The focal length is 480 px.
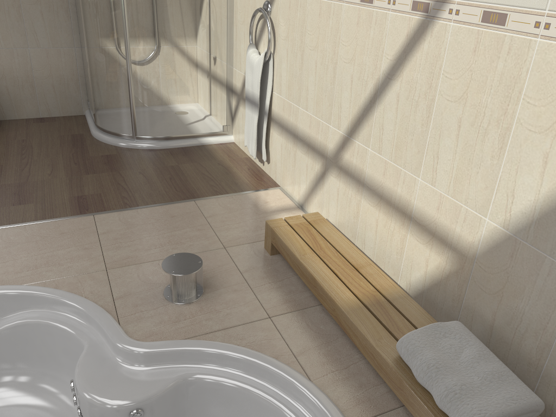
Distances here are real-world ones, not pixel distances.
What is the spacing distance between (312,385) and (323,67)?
134 cm

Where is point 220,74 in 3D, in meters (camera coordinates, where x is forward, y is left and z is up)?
(3.15, 0.38, 0.87)

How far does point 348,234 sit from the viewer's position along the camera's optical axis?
213cm

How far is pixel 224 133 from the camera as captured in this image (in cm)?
334

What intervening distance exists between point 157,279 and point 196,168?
1.14 m

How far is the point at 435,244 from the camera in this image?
1.63 m

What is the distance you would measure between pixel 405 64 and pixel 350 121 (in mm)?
403

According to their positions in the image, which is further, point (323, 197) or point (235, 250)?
point (323, 197)

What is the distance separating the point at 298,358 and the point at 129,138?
214 centimetres

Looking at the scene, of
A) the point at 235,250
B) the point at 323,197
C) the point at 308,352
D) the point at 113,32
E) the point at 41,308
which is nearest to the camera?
the point at 308,352

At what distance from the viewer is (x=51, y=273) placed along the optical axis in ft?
6.21

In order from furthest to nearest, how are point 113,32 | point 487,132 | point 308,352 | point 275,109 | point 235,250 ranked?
point 113,32 > point 275,109 > point 235,250 > point 308,352 > point 487,132

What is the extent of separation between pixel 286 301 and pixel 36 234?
1180mm

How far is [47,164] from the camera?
9.35 ft

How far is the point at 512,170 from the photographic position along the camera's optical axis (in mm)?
1303

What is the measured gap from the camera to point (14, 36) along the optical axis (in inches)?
131

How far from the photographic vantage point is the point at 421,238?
169 centimetres

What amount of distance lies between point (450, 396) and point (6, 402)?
1594 millimetres

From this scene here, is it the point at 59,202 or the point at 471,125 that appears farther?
the point at 59,202

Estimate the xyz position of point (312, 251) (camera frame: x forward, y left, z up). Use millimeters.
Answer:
(1883, -135, -169)

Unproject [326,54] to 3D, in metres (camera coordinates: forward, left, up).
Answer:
(2.09, -0.21, 0.67)

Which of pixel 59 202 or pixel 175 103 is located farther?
pixel 175 103

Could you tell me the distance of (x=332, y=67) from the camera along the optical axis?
6.74ft
